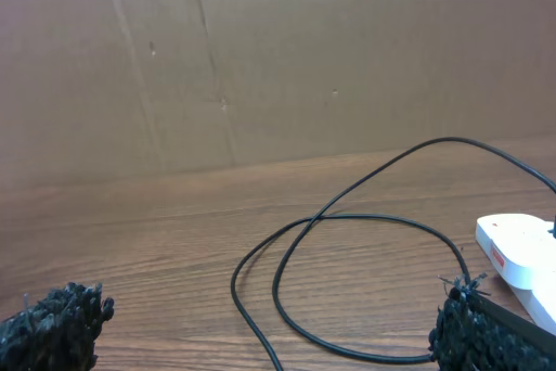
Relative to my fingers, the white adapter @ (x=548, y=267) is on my right.
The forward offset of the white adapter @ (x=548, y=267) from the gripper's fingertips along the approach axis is 0.139 meters.
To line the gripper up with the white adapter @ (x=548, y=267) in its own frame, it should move 0.206 meters to the right and 0.101 meters down.
